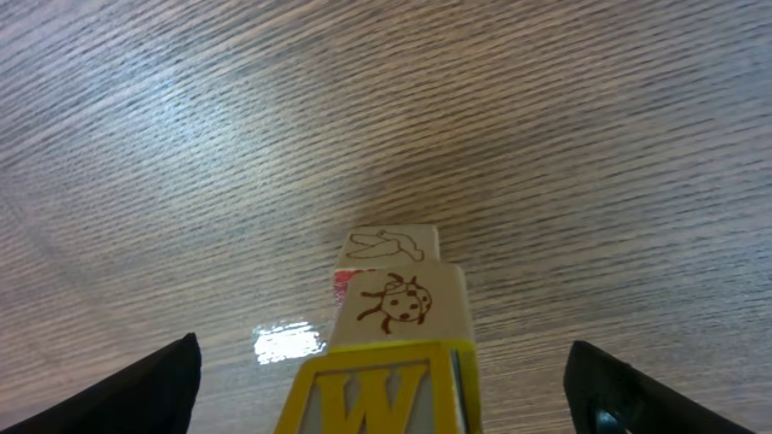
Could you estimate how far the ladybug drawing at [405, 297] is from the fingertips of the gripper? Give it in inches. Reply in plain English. Straight-line range from the fingertips to the ladybug drawing at [405, 297]: 0.7 in.
